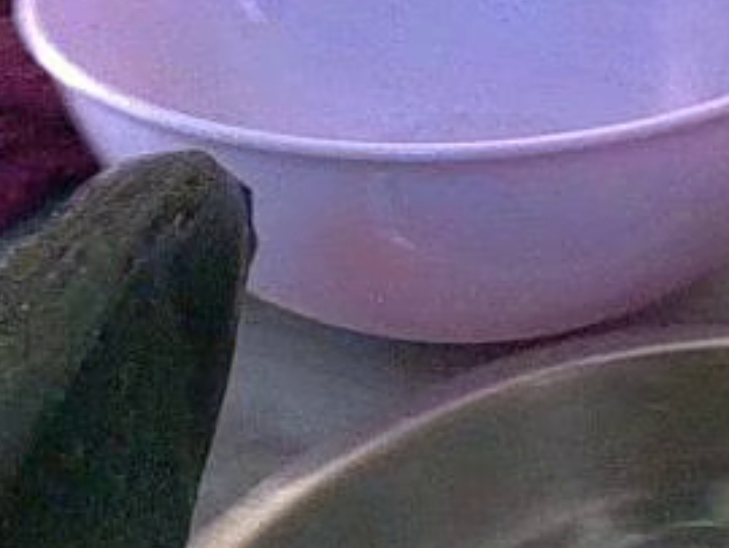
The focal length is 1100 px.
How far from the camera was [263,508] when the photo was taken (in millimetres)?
133

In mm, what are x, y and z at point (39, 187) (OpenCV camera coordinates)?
(-66, -18, 236)

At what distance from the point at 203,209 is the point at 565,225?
61 millimetres

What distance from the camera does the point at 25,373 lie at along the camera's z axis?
0.219 feet

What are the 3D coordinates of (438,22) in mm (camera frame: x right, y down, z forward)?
(15, -51, 218)

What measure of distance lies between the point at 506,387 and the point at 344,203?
33 mm

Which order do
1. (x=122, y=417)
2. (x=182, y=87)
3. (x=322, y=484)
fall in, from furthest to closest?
1. (x=182, y=87)
2. (x=322, y=484)
3. (x=122, y=417)

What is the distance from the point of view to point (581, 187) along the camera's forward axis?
130 millimetres

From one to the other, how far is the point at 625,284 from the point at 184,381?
0.083 m

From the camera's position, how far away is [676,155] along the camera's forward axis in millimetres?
129

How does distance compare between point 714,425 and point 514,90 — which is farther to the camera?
point 514,90

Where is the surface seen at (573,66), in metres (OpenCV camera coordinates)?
(0.040, -0.040, 0.204)

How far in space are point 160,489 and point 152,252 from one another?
0.056 feet

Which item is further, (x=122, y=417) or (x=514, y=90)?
(x=514, y=90)

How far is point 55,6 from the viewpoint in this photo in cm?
17.7

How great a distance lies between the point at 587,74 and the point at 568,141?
0.083 m

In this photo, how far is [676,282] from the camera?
0.522 ft

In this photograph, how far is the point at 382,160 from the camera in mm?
128

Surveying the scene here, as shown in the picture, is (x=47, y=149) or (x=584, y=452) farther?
(x=47, y=149)

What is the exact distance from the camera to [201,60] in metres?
0.203

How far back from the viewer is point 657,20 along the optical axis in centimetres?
20.3

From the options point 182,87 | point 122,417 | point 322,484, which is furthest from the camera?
point 182,87

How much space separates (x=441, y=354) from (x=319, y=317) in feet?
0.095
